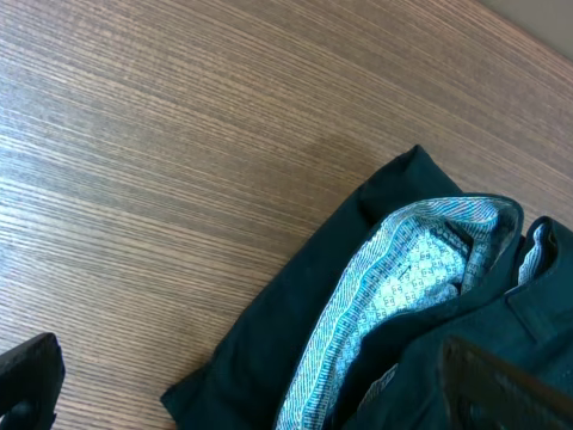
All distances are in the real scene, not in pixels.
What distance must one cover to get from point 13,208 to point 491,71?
344mm

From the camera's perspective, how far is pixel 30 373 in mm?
77

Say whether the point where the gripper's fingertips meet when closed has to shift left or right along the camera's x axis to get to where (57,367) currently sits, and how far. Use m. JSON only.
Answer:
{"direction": "left", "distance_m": 0.046}

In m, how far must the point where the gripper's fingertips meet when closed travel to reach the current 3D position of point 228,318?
0.134

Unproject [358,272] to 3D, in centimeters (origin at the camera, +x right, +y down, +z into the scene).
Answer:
(4.1, 3.4, 22.9)

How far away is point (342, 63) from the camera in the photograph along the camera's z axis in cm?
26.6

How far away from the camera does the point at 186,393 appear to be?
0.208 meters

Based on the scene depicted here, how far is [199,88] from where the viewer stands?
0.750 feet

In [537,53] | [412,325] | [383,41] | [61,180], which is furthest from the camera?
[537,53]

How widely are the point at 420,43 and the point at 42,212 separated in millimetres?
277

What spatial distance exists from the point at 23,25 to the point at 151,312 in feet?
0.558

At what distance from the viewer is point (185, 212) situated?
220mm

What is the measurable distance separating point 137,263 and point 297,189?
0.348 feet

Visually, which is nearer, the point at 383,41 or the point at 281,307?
the point at 281,307

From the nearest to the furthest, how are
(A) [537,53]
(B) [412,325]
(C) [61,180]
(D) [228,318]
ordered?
(C) [61,180] → (D) [228,318] → (B) [412,325] → (A) [537,53]

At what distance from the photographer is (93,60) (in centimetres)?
20.7

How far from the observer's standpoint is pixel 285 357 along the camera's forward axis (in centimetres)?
23.0

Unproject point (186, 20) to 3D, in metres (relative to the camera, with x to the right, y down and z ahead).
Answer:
(-0.060, -0.117, 0.229)

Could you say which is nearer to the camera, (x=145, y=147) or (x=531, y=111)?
(x=145, y=147)

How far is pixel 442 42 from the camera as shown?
30.0 centimetres

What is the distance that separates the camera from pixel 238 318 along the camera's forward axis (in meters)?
0.226

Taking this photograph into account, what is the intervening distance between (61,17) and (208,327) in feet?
0.630

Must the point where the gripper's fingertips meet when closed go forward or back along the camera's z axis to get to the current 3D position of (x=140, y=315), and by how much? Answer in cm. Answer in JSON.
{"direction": "forward", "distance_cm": 11.1}

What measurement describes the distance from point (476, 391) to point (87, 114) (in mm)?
213

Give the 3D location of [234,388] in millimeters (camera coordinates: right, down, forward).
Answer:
(-29, 96, 213)

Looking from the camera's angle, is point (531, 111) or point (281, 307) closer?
point (281, 307)

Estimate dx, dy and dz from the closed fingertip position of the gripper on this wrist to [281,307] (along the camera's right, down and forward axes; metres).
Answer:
(0.006, 0.020, 0.133)
